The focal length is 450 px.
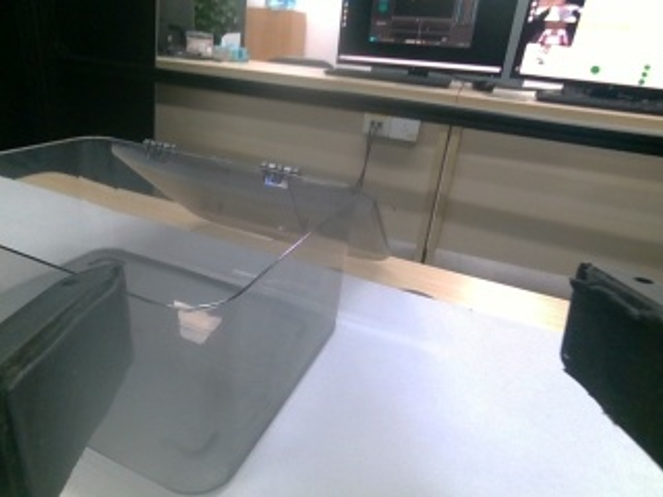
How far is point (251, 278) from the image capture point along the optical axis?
356mm

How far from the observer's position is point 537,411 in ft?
0.86

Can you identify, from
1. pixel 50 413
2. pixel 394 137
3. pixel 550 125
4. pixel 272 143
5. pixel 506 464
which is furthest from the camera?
pixel 272 143

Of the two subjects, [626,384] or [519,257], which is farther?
[519,257]

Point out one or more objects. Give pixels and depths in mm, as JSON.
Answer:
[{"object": "box", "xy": [226, 367], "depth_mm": 170}]

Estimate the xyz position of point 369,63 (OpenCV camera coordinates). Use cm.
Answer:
(14.3, -70.3, 171.1)

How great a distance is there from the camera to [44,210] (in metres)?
0.33

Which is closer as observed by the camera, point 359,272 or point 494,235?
point 359,272

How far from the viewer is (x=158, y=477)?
197 millimetres

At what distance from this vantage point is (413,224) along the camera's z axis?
4.988 feet

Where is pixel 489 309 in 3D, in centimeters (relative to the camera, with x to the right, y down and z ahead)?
(13.7, 5.3, 39.8)

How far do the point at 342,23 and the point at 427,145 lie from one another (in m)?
0.65

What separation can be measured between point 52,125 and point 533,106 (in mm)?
1433

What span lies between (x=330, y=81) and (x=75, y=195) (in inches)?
44.95

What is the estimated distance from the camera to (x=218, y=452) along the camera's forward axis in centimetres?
18.9

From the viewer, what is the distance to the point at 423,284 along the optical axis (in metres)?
0.43

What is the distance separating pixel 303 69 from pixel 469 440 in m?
1.80

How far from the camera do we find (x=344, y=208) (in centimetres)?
25.7
